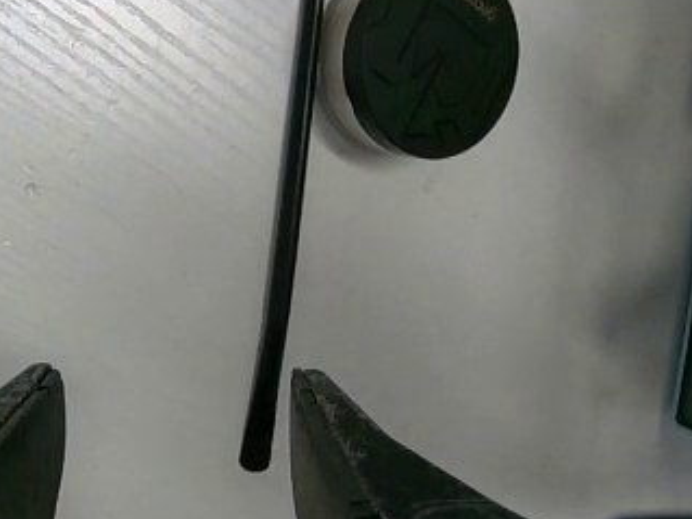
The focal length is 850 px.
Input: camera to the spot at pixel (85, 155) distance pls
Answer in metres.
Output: I'd say 0.243 m.
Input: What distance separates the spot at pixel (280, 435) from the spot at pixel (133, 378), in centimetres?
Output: Estimated: 6.2 cm.
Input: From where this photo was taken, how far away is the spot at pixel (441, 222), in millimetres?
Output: It's about 321 mm away.
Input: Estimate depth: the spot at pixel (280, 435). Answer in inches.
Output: Roughly 11.8 in.
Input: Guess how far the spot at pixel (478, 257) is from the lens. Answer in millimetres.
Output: Looks like 334 mm.
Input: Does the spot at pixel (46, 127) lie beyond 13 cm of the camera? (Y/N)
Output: Y
